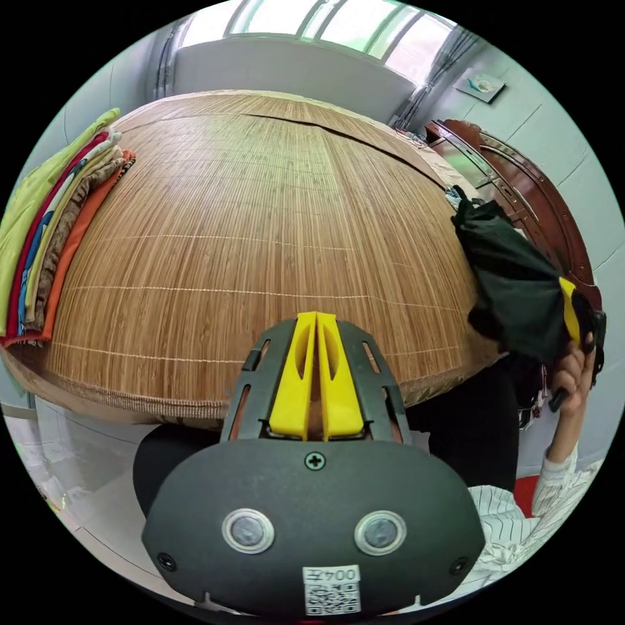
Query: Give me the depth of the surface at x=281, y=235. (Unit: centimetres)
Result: It's roughly 37.2 centimetres from the lens.
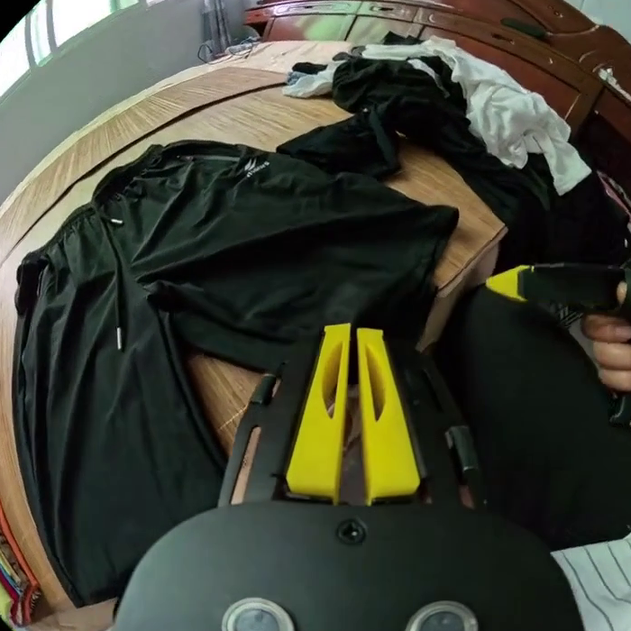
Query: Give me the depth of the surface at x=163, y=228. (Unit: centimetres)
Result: It's roughly 53.6 centimetres from the lens.
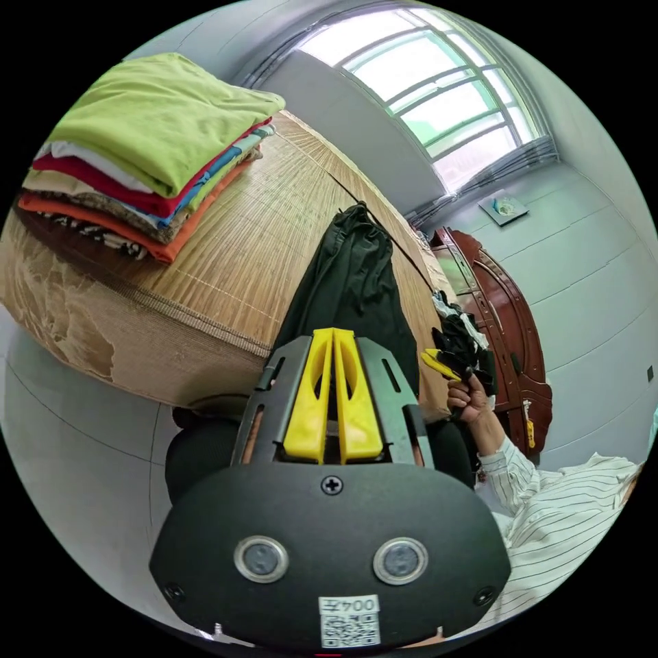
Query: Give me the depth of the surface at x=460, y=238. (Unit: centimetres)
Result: It's roughly 302.8 centimetres from the lens.
